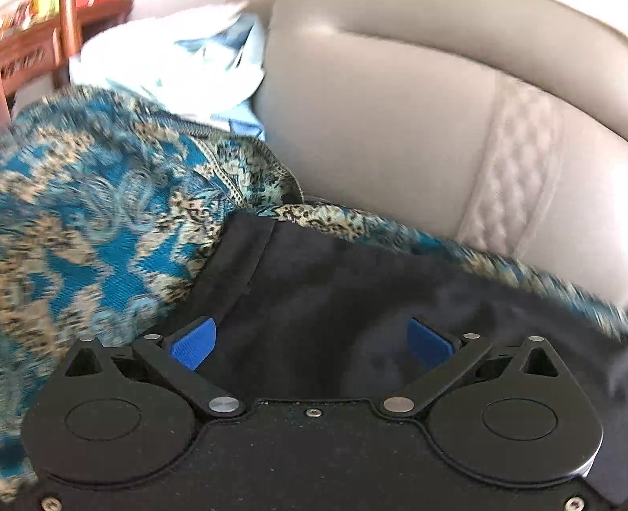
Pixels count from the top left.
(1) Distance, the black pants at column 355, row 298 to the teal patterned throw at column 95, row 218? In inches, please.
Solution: 9.5 inches
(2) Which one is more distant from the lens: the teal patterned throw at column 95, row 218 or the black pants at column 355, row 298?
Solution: The black pants
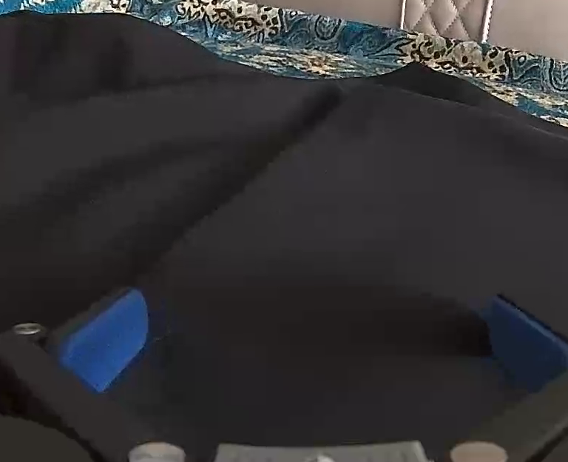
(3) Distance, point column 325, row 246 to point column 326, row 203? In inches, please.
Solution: 0.8 inches
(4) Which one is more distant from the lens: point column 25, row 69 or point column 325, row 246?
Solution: Point column 25, row 69
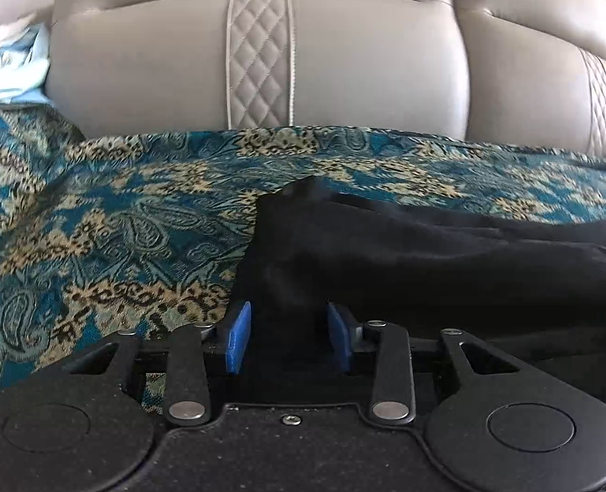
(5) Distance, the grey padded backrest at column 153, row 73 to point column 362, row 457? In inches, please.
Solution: 19.1 inches
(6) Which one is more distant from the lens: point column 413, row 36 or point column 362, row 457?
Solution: Point column 413, row 36
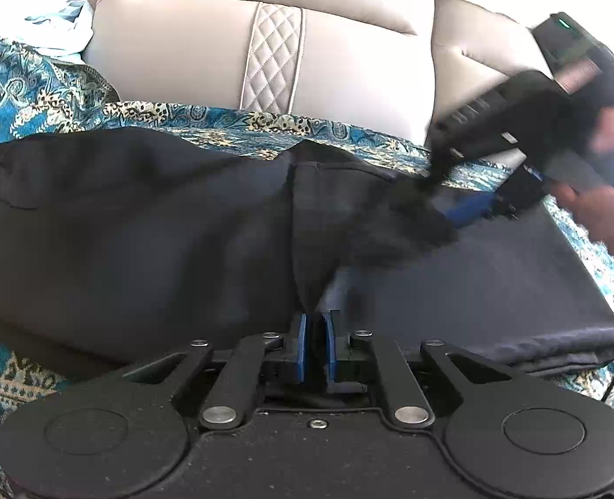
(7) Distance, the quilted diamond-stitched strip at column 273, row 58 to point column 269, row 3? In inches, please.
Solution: 5.3 inches
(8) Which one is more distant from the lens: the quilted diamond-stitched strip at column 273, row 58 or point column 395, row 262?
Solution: The quilted diamond-stitched strip at column 273, row 58
